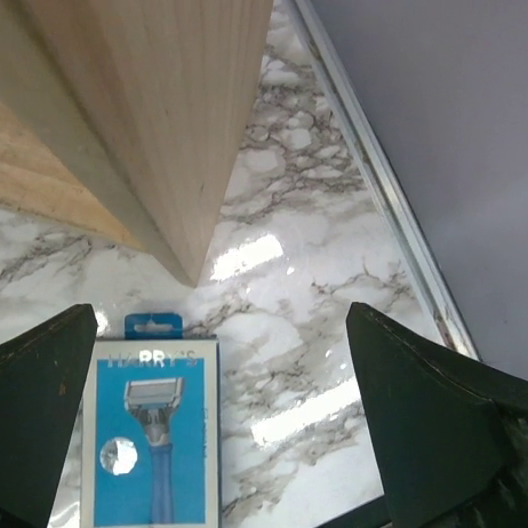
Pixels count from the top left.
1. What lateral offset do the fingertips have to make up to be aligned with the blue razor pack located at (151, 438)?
Left by 6.4cm.
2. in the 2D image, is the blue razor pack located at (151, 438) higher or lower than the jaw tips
Lower.
